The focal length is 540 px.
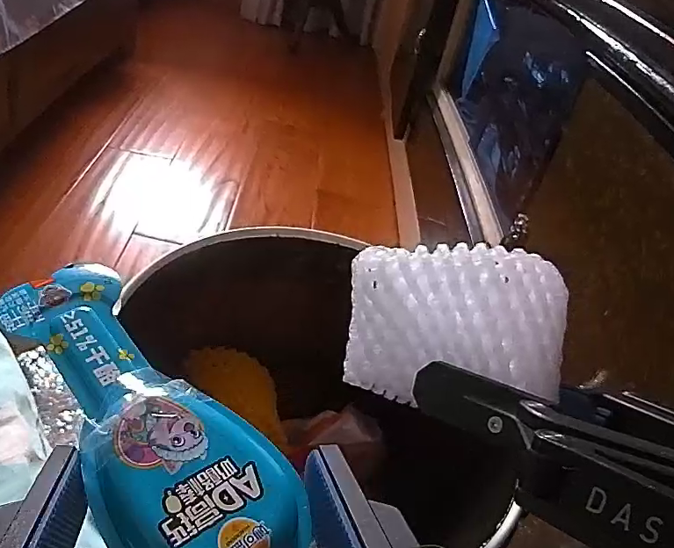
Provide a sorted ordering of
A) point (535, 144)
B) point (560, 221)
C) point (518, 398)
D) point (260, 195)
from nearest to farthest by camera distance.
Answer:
point (518, 398), point (560, 221), point (535, 144), point (260, 195)

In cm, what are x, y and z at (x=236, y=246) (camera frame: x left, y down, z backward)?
(5.3, -1.5, -28.5)

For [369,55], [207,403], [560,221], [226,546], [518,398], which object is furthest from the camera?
[369,55]

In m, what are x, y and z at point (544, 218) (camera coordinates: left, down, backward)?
(-0.199, -0.054, -0.488)

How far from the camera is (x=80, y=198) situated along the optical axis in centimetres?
99.3

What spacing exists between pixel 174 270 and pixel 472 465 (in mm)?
184

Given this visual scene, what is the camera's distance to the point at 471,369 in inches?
6.88

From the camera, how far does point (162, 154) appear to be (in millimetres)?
1182

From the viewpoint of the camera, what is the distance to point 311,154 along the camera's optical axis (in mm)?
1357

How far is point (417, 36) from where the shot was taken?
1.176 m

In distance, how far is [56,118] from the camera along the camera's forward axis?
1188 millimetres

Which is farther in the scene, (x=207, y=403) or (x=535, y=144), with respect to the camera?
(x=535, y=144)

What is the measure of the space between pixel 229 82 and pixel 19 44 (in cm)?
77.1

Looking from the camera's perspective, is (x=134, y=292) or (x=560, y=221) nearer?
(x=134, y=292)

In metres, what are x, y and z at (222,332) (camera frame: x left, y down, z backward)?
(0.065, 0.034, -0.306)

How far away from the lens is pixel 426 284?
0.606ft

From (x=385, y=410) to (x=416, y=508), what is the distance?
0.064m

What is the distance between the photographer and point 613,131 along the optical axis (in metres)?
0.389

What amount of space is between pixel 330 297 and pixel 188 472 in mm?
221

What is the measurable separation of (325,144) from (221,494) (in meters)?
1.371

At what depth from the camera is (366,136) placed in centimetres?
152.0

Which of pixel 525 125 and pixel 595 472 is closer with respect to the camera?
pixel 595 472

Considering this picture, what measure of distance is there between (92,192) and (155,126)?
334mm
